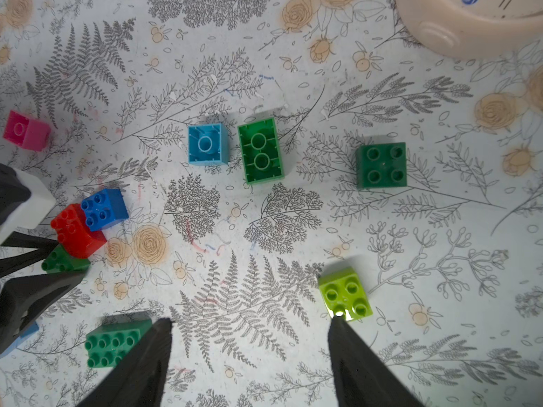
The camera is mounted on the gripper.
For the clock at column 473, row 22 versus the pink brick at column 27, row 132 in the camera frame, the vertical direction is up.
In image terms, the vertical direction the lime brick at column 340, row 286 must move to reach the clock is up.
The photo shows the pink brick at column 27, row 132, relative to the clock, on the left.
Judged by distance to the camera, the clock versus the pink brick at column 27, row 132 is closer.
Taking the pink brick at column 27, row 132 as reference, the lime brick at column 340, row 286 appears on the right side in the photo.
